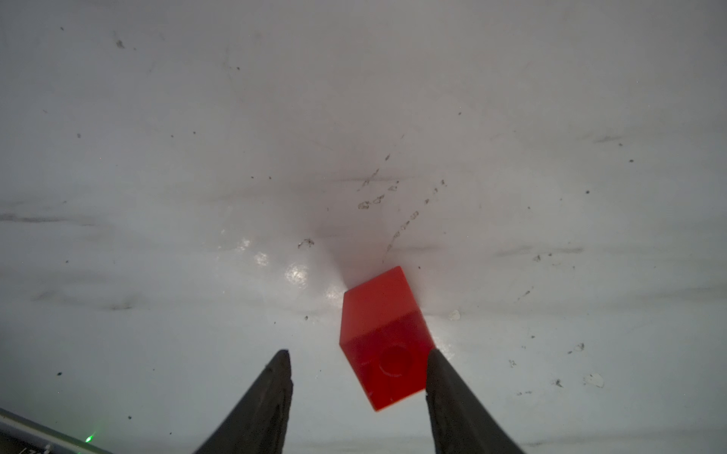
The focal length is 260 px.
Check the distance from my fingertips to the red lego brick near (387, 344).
13 mm.
